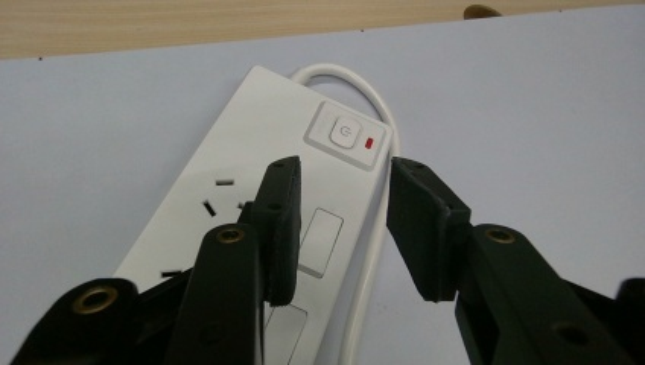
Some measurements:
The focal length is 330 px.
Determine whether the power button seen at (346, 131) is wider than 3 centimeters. No
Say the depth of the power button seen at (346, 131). The power button seen at (346, 131) has a depth from the camera of 17.1 centimeters.
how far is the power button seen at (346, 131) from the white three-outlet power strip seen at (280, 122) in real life The actual distance between the white three-outlet power strip seen at (280, 122) and the power button seen at (346, 131) is close to 3.4 centimeters.
